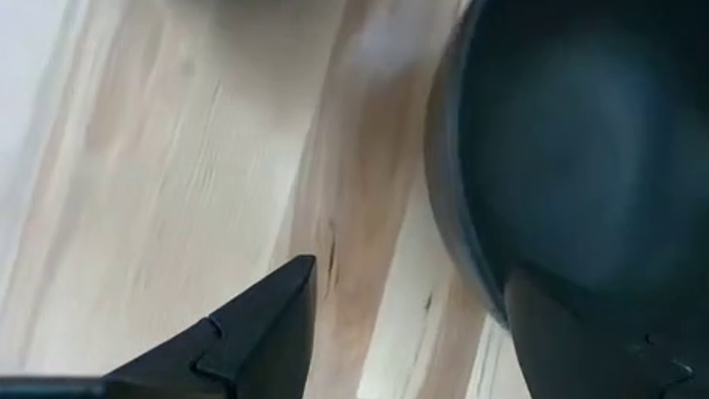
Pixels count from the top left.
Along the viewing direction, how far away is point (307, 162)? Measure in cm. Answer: 18.7 cm.
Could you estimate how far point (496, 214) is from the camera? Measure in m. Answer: 0.188 m.
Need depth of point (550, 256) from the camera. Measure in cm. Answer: 19.3 cm.
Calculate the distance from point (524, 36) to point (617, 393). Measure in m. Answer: 0.147 m.
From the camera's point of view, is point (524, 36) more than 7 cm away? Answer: Yes.
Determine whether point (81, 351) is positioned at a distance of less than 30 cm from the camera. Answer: Yes.
